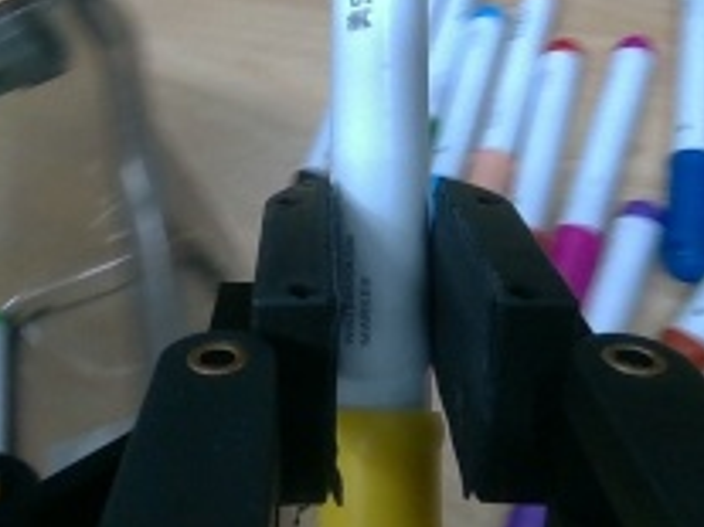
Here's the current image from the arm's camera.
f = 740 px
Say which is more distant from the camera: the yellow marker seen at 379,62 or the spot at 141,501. yellow marker seen at 379,62
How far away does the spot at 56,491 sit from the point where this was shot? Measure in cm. 6.4
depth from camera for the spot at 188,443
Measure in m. 0.061
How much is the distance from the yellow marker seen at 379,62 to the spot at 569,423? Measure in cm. 5.9
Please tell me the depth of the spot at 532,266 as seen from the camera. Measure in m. 0.082
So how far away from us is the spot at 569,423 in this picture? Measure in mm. 74
